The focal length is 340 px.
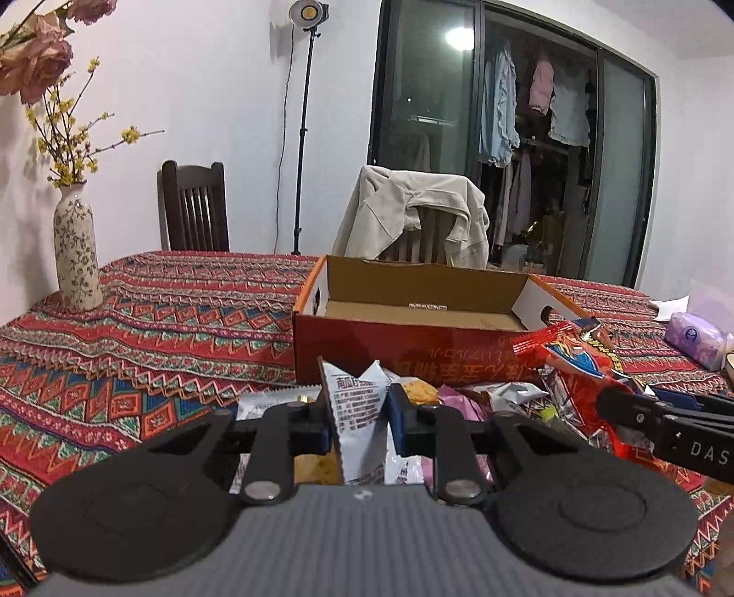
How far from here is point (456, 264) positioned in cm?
130.7

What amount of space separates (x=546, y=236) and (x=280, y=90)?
3.383 metres

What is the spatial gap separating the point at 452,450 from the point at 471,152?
2229mm

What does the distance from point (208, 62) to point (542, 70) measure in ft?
8.490

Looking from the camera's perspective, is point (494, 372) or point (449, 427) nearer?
point (449, 427)

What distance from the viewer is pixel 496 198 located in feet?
10.310

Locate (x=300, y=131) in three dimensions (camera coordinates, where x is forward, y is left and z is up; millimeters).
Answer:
(1693, 351, 957)

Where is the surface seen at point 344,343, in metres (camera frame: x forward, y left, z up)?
(0.296, 0.018, -0.032)

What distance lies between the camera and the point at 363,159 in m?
1.891

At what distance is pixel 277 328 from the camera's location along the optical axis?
16.49 inches

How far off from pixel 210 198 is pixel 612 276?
289.4cm

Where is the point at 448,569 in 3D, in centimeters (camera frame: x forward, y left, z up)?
(3.9, -1.2, -3.9)

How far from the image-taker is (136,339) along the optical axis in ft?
1.150

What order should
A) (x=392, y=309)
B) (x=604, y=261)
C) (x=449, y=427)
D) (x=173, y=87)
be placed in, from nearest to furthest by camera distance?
(x=449, y=427) → (x=392, y=309) → (x=173, y=87) → (x=604, y=261)

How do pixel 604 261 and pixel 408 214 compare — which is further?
pixel 604 261

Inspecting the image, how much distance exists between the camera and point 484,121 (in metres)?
2.375

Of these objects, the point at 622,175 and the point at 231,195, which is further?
the point at 622,175

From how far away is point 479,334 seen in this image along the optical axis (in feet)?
0.958

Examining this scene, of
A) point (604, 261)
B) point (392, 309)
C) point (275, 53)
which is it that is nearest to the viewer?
point (392, 309)

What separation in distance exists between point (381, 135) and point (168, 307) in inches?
72.40

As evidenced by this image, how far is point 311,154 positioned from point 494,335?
1.774 metres

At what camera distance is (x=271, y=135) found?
159.1 centimetres

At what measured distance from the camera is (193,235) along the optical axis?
96.9cm
